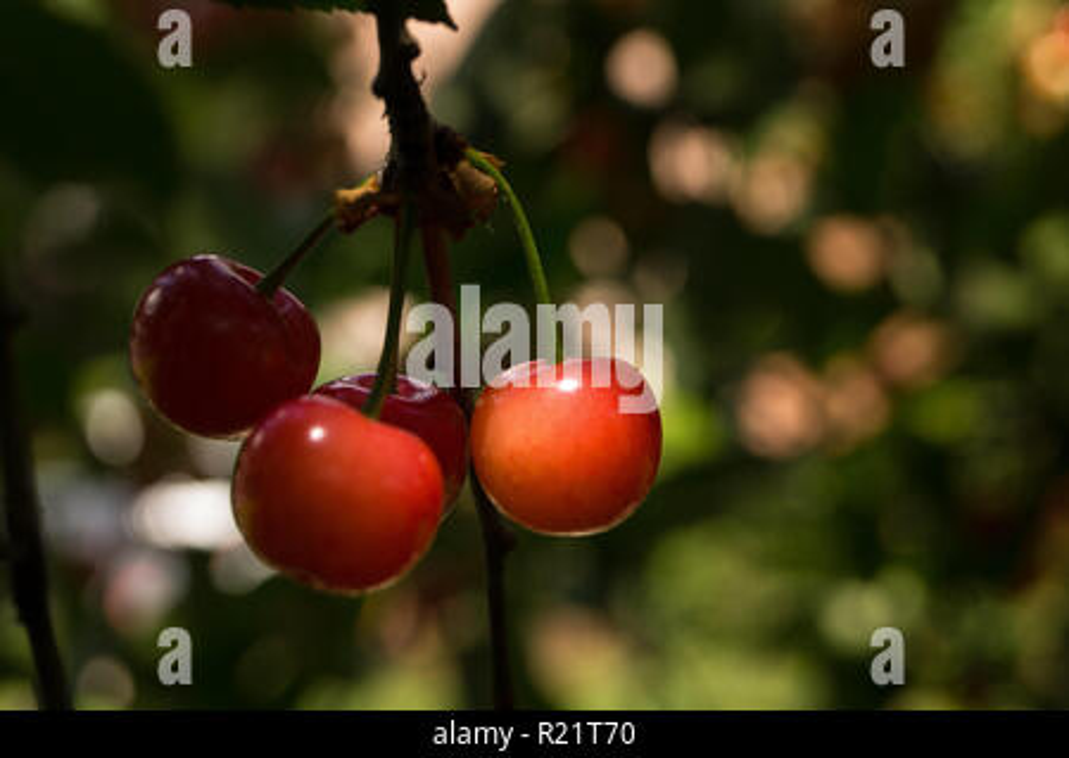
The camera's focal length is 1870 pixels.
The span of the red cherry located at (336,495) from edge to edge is 0.9 inches.
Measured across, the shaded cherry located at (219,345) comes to 0.8 inches.
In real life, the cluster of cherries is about 2.2 inches long.
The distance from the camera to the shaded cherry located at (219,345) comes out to 8.2 inches.
